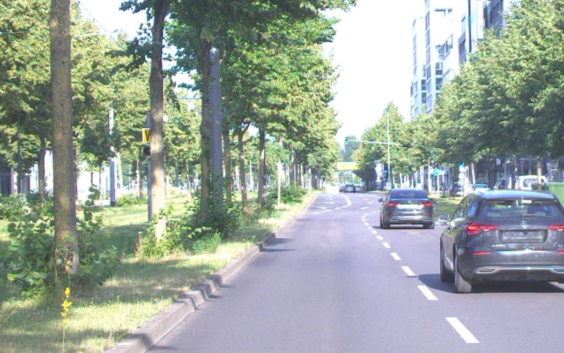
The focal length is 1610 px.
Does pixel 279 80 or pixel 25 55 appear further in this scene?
pixel 25 55

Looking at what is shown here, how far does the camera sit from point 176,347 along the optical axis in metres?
15.0

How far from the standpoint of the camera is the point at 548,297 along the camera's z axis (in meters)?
21.2

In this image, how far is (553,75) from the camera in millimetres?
56474

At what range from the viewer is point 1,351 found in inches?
525

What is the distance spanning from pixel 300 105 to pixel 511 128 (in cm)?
1332

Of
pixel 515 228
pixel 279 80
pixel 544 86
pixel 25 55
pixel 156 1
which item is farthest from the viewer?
pixel 25 55

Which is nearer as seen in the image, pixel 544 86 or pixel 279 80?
pixel 279 80

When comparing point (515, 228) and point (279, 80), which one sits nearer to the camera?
point (515, 228)

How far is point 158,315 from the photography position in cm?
1639

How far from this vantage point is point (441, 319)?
58.9ft

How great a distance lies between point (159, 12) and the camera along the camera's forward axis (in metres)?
29.8

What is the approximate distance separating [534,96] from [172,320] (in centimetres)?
4233

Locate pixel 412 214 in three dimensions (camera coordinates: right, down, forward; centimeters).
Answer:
(445, 129, 5478)

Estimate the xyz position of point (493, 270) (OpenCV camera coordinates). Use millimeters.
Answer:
(2791, 1231, 21078)

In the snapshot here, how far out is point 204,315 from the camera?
61.4 feet

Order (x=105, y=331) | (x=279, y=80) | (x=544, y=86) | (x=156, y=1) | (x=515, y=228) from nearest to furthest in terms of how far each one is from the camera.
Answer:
(x=105, y=331) → (x=515, y=228) → (x=156, y=1) → (x=279, y=80) → (x=544, y=86)

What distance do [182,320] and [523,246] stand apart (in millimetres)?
5817

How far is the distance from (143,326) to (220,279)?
25.8ft

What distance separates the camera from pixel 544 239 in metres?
20.8

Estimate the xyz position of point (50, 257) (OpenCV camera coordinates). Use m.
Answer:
(-2.74, 0.95, 19.08)

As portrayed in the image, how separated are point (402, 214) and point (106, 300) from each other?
37037 millimetres

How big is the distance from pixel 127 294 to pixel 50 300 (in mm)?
916
